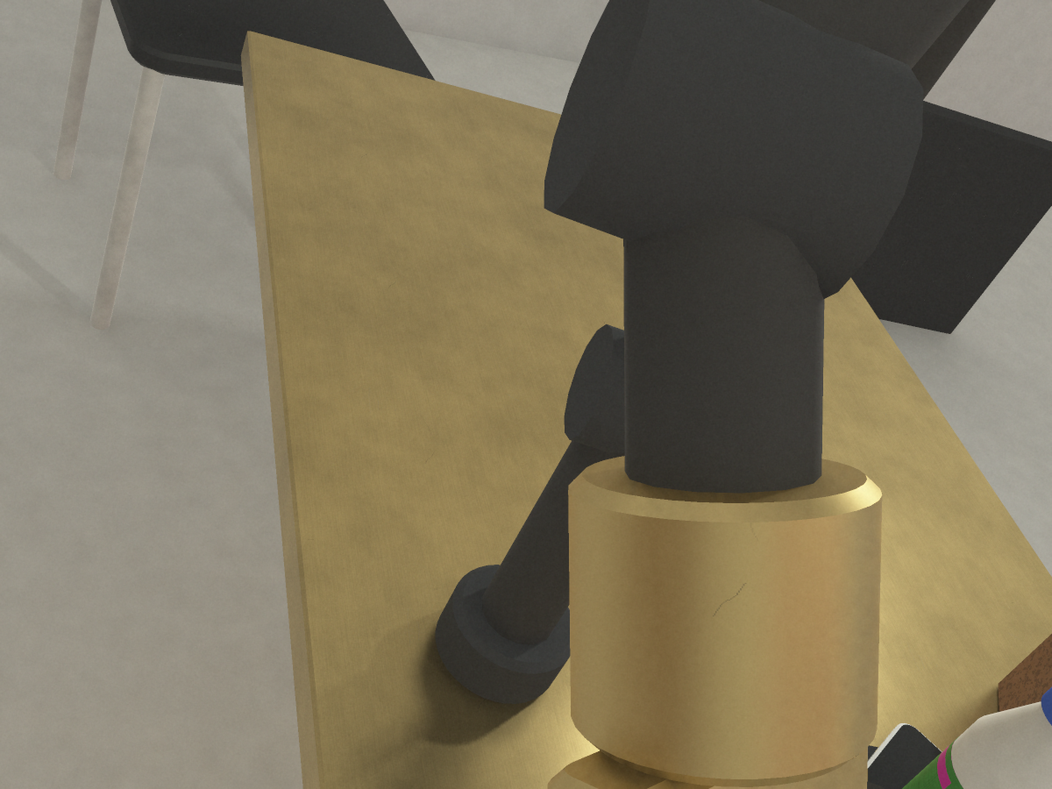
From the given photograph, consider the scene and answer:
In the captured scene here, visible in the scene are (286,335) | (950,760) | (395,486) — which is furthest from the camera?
(286,335)

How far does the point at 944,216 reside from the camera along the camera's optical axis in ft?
8.448

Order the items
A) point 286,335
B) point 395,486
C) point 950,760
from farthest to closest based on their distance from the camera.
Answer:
point 286,335 → point 395,486 → point 950,760

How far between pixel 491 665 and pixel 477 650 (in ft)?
0.035

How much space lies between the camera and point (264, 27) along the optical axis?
1602mm

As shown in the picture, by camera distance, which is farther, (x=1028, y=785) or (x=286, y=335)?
(x=286, y=335)

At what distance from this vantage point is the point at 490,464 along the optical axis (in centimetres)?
74.2

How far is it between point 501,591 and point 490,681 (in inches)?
1.87

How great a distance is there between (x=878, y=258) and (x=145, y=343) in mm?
1645

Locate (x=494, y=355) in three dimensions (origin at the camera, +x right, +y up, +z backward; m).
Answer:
(-0.022, 0.028, -0.831)

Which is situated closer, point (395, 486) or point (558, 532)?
point (558, 532)

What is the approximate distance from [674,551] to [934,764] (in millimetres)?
423

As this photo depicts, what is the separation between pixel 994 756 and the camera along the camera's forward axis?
53.6 centimetres

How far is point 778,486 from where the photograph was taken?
22.8 centimetres

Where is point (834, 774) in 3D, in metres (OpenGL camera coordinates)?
(0.070, -0.086, -0.262)

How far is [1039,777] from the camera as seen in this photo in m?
0.526

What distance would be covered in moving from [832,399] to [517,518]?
0.375m

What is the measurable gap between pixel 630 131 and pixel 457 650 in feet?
1.400

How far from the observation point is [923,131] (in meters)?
2.398

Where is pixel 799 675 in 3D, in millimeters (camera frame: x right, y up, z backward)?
(52, -53, -220)

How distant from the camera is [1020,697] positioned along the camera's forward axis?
73.8 centimetres

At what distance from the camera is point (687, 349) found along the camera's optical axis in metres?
0.225

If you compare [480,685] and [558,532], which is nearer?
[558,532]
